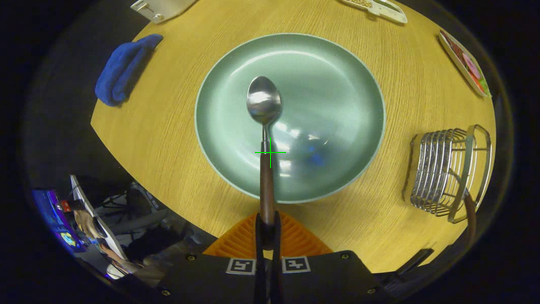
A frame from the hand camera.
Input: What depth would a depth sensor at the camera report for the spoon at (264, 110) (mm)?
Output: Roughly 175 mm.
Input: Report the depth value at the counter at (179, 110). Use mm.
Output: About 216 mm from the camera.
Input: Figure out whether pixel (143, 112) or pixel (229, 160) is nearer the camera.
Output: I'd say pixel (229, 160).
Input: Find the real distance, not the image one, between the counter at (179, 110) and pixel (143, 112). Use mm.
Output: I'd say 96 mm.
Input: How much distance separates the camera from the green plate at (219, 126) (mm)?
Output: 191 mm or so.
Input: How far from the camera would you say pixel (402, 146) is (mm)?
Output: Looks like 161 mm.
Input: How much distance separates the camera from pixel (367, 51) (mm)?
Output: It's about 165 mm away.
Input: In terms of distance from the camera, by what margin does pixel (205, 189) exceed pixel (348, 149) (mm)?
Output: Around 42 mm deeper.
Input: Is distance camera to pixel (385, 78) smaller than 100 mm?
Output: No.
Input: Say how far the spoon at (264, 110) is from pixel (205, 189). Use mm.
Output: I get 141 mm.
